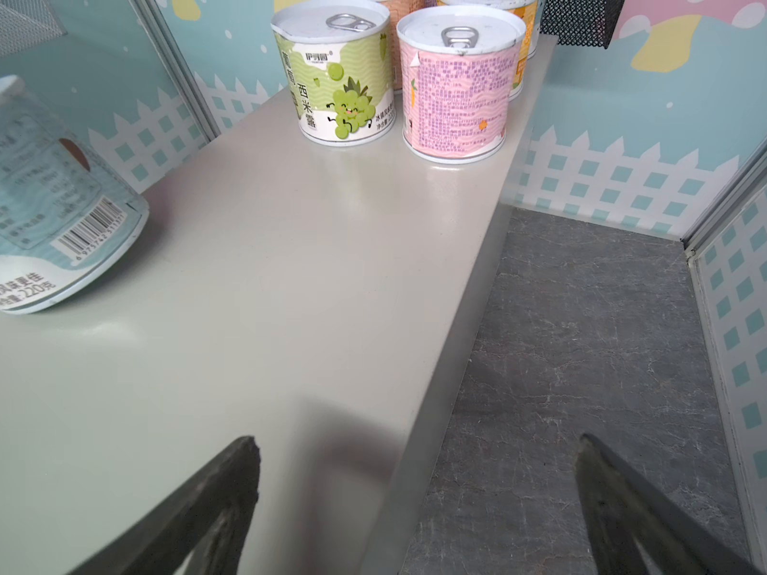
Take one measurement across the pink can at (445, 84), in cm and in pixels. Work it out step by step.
Real span ≈ 6.4 cm
Edge pixels: (403, 88), (512, 80)
Span in the image = √((512 − 403)² + (88 − 80)²) = 109 px
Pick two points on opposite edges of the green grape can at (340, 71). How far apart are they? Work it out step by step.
Real span ≈ 6.8 cm
Edge pixels: (287, 75), (392, 69)
Span in the image = √((392 − 287)² + (75 − 69)²) = 105 px
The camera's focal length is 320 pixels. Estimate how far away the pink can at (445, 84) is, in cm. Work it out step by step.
Distance from the camera = focal length × real span / span in the image = 320 × 6.4 / 109 = 18.8 cm
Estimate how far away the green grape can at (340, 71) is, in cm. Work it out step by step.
Distance from the camera = focal length × real span / span in the image = 320 × 6.8 / 105 = 20.7 cm
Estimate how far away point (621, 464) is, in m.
0.08
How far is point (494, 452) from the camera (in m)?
0.43
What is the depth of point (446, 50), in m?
0.17
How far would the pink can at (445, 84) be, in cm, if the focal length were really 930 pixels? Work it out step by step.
Distance from the camera = focal length × real span / span in the image = 930 × 6.4 / 109 = 54.6 cm
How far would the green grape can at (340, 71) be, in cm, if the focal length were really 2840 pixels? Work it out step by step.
Distance from the camera = focal length × real span / span in the image = 2840 × 6.8 / 105 = 183.9 cm
